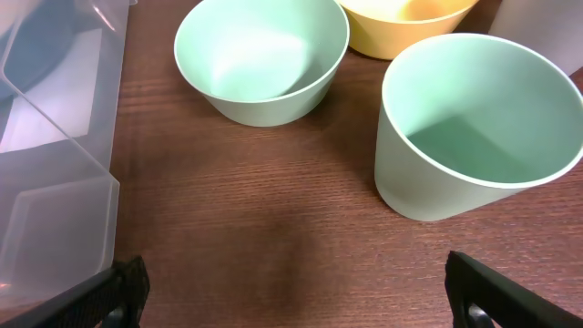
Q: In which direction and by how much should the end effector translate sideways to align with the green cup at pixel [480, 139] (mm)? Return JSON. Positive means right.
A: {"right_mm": 108}
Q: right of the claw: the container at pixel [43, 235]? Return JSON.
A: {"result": false}
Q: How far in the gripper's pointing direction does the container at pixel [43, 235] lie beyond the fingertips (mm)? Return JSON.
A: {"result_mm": 50}
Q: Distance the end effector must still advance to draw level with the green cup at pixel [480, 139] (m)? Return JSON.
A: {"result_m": 0.09}
